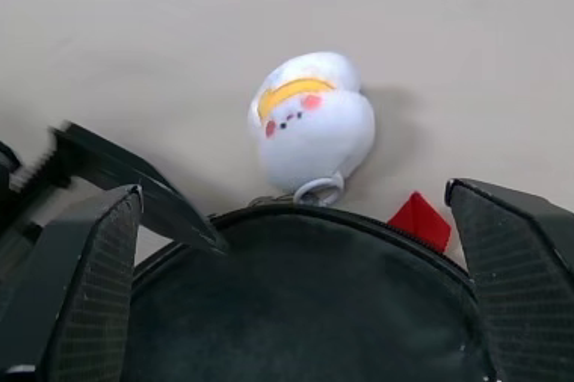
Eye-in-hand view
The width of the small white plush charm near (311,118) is 5 centimetres.
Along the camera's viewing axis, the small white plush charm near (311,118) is 25 centimetres out.
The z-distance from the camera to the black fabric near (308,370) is 20 centimetres.
